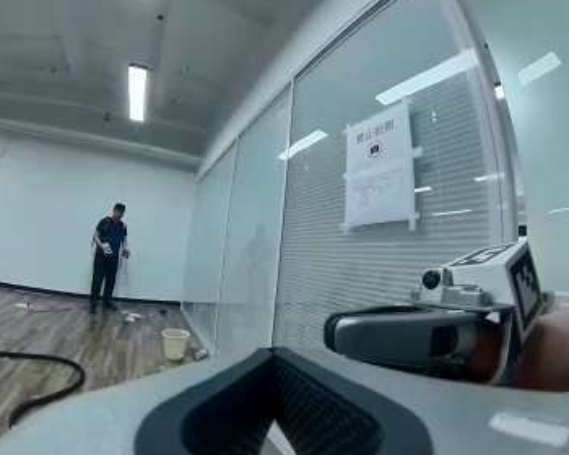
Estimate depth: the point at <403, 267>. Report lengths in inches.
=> 31.6 in.
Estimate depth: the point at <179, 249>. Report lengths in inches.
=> 171.4 in.
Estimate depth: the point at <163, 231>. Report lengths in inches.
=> 166.3 in.
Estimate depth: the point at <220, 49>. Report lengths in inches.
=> 108.0 in.
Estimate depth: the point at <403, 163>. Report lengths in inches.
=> 33.3 in.
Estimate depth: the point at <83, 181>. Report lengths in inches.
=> 139.3 in.
